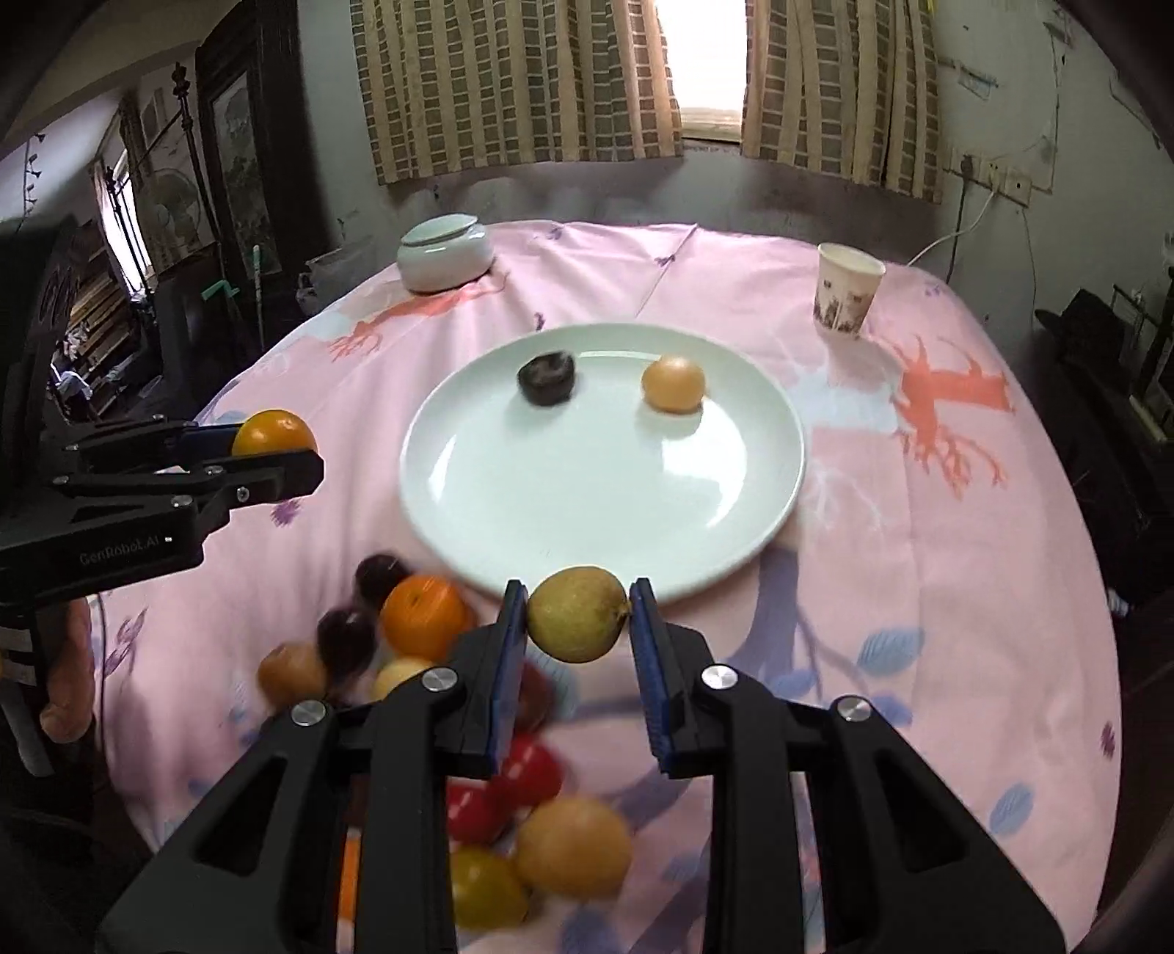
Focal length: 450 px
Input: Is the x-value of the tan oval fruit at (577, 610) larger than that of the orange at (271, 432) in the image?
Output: yes
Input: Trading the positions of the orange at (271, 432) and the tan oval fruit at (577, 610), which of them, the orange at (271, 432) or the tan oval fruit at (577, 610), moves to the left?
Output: the tan oval fruit
